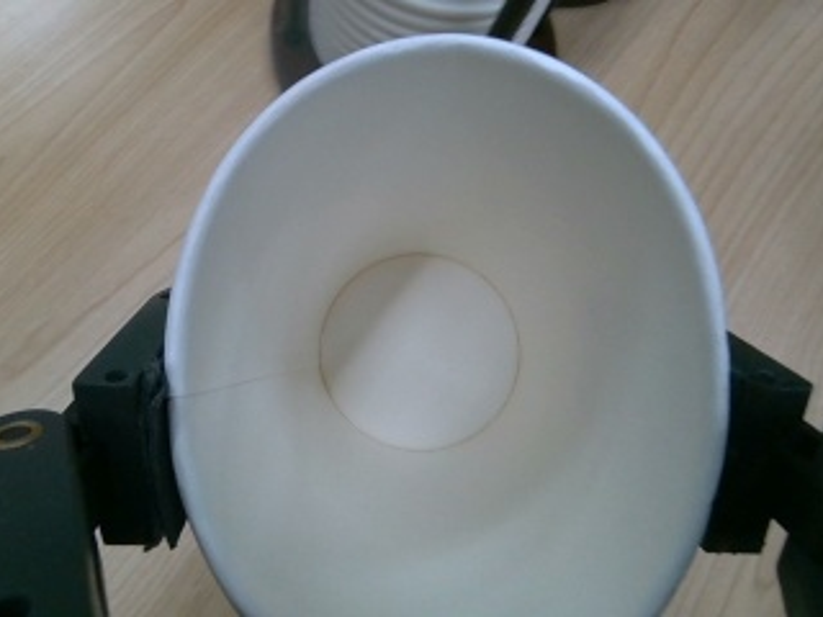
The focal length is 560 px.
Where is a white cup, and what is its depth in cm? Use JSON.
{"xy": [446, 361], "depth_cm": 12.9}
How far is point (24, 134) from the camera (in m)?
0.192
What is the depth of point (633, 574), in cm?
6.9
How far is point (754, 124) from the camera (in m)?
0.222
